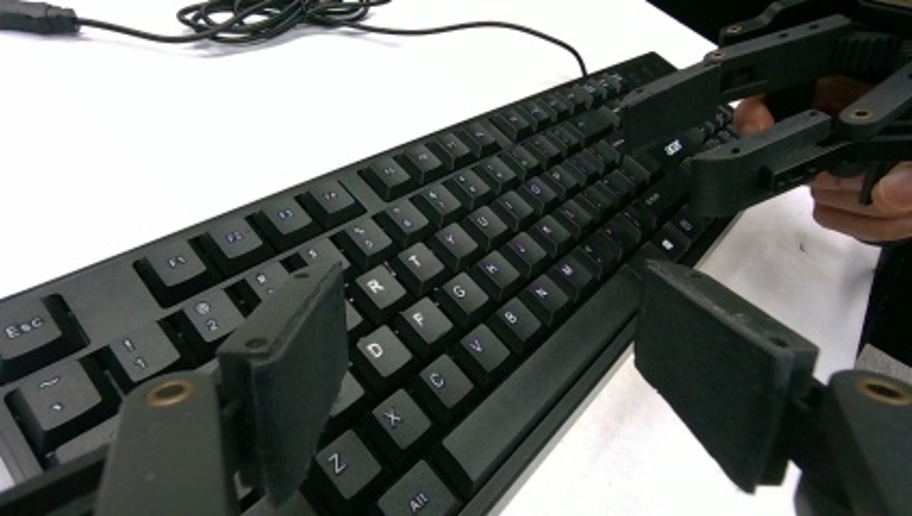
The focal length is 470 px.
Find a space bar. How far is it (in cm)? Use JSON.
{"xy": [480, 443], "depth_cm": 13.9}
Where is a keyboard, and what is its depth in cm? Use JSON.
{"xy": [491, 228], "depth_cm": 19.1}
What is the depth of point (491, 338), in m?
0.160
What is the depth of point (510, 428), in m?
0.145
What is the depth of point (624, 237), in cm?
21.6
